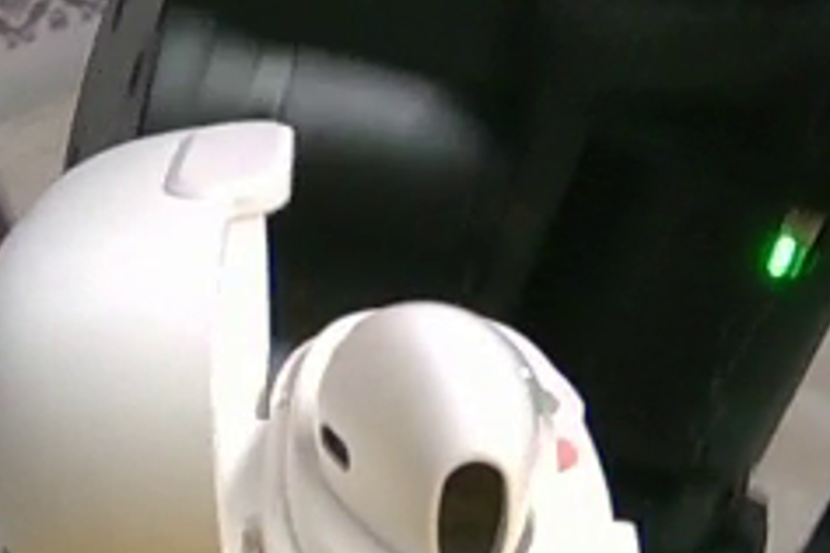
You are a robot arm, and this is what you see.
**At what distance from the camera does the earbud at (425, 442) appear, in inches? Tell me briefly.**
Depth: 2.7in.

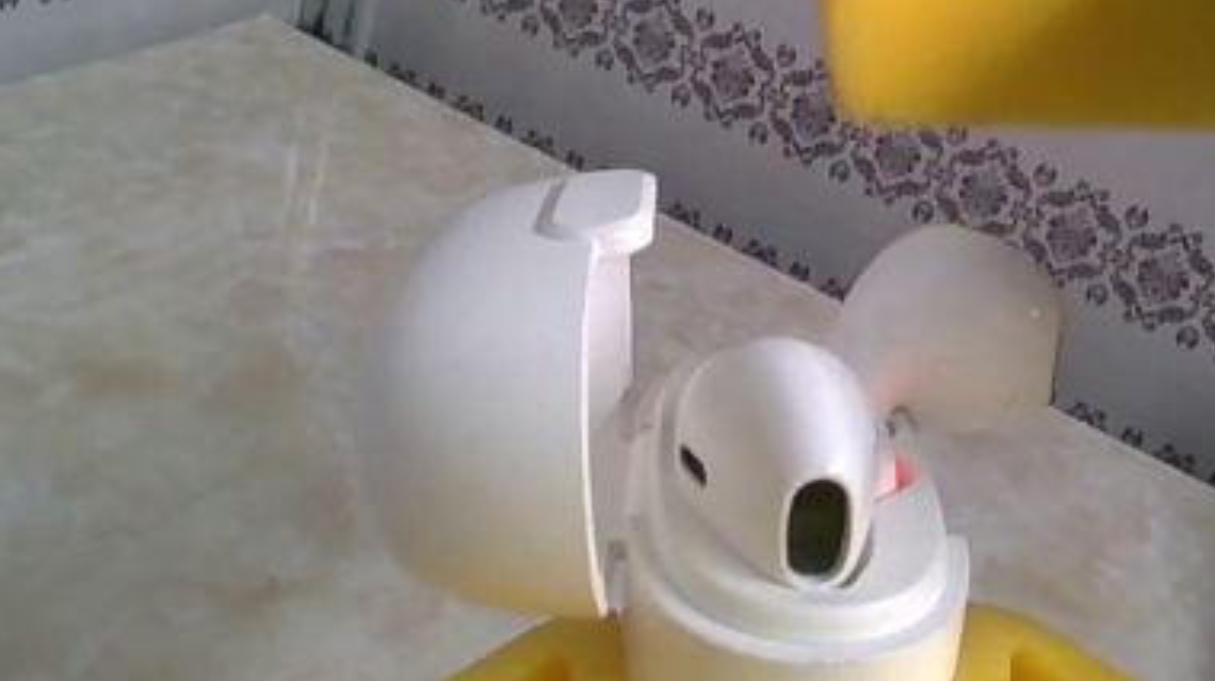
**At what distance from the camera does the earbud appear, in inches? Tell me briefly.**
Depth: 2.9in.

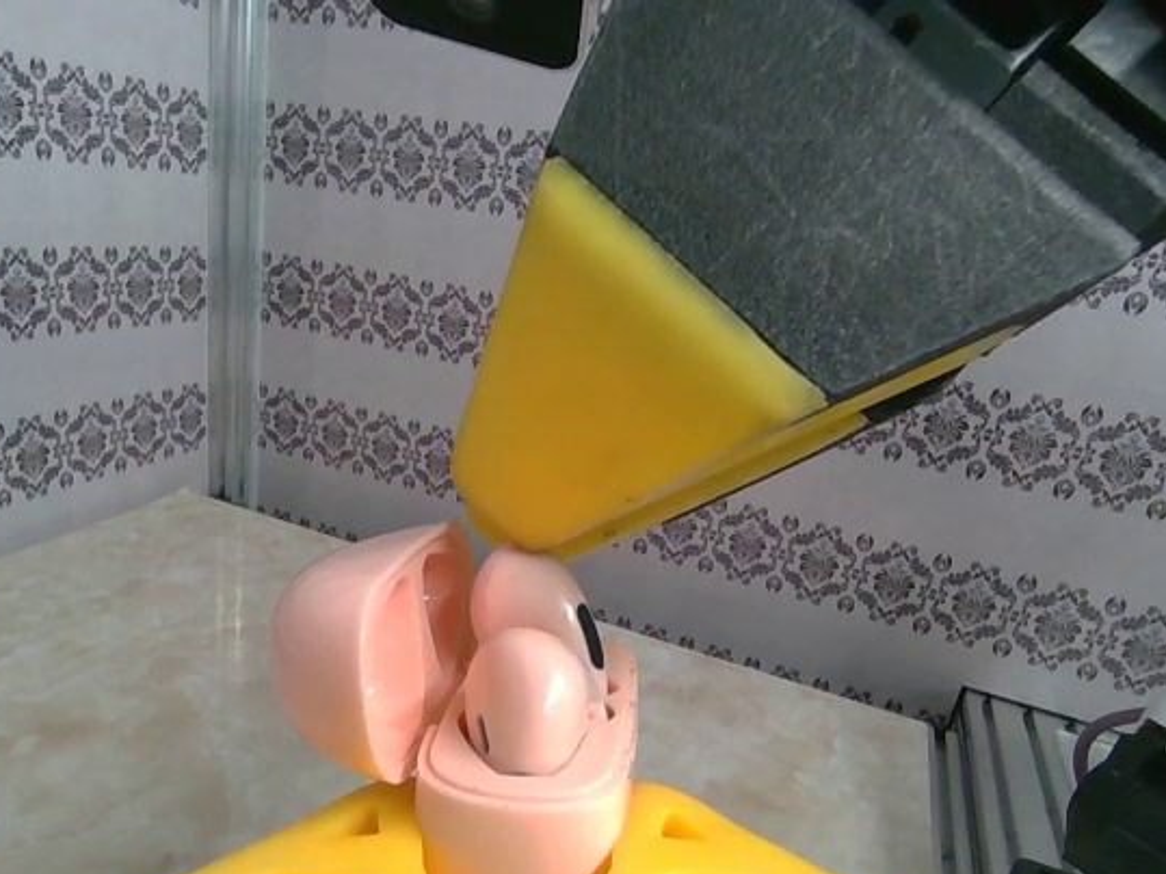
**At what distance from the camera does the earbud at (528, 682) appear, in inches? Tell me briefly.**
Depth: 3.0in.

